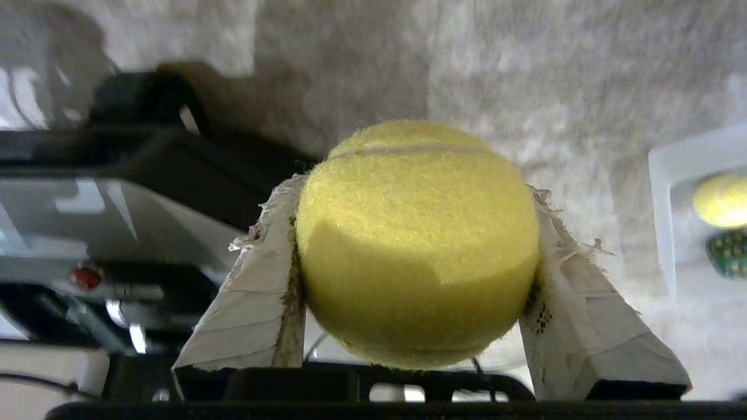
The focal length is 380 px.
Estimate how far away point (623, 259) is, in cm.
59.4
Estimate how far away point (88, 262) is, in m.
0.340
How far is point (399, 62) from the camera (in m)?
0.436
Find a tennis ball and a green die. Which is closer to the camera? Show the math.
Tennis ball: pixel (719, 200), depth ≈ 44.8 cm
Green die: pixel (727, 244), depth ≈ 52.7 cm
Depths: 44.8 < 52.7
Closer to the camera: tennis ball
